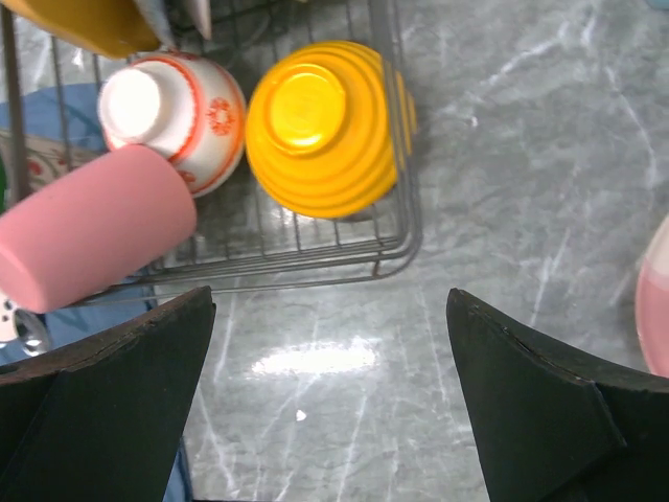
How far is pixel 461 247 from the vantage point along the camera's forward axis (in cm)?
30.0

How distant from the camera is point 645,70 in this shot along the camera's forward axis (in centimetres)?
26.7

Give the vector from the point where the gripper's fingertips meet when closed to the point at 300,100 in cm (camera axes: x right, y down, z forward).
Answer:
(-2.1, -11.0, 10.5)

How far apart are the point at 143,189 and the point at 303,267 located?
13.0cm

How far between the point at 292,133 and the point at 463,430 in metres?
0.243

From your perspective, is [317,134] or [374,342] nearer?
[317,134]

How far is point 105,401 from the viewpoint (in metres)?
0.084

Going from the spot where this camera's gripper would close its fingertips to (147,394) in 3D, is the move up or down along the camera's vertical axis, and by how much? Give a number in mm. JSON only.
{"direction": "down", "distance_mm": 18}

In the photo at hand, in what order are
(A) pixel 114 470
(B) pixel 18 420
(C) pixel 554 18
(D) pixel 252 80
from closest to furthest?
(B) pixel 18 420 → (A) pixel 114 470 → (C) pixel 554 18 → (D) pixel 252 80

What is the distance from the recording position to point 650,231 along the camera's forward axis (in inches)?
10.57

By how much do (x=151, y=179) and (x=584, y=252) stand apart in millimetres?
292

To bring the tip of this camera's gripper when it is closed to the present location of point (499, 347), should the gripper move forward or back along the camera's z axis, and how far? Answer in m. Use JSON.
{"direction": "back", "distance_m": 0.049}

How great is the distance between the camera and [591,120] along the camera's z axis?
27.6cm

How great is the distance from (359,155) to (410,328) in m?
0.136

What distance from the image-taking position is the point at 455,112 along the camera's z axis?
29.8 centimetres

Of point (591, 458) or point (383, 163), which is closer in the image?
point (591, 458)

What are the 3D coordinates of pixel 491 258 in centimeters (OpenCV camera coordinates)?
(10.7, 0.7, 29.4)

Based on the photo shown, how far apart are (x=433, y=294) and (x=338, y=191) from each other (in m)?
0.106

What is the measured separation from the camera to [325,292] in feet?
1.074

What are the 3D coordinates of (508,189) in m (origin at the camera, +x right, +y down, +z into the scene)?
(0.117, -0.042, 0.290)

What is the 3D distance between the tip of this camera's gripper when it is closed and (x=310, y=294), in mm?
183

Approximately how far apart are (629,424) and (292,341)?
0.973ft

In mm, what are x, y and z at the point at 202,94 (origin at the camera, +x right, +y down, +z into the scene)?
(-97, -106, 282)

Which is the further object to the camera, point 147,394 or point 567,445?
point 147,394

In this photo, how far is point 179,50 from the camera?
10.73 inches

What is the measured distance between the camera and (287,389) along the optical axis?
0.338 m

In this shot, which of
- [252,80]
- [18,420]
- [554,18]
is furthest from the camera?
[252,80]
